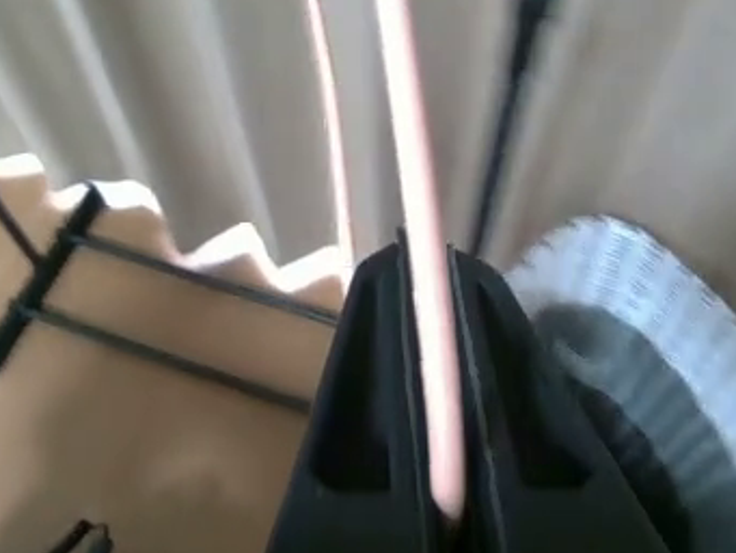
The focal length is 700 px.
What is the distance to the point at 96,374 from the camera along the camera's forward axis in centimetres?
116.6

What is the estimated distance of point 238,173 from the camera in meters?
0.99

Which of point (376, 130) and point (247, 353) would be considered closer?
point (376, 130)

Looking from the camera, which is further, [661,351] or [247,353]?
[247,353]

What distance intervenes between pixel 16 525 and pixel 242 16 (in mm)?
833

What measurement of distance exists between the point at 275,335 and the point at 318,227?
23.1 cm

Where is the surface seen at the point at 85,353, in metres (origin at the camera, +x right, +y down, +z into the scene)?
(-0.481, 0.131, 1.186)

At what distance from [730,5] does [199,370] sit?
0.91 meters

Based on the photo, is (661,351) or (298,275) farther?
(298,275)

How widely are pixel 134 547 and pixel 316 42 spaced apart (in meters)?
0.78

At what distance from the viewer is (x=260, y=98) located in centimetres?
84.9

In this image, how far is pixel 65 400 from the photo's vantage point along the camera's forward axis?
1.15m

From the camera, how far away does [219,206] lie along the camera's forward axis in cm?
108.3

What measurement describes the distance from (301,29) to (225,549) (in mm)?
741

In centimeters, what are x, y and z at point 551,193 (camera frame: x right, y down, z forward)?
(22.1, -9.9, 84.4)

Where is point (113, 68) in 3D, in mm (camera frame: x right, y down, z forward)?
(-306, -250, 849)

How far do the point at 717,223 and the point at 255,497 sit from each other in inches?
29.51

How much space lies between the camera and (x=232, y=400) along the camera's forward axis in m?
1.14

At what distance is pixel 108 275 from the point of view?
4.115 feet

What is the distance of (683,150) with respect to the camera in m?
0.72

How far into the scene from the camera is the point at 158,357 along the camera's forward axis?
3.870 ft
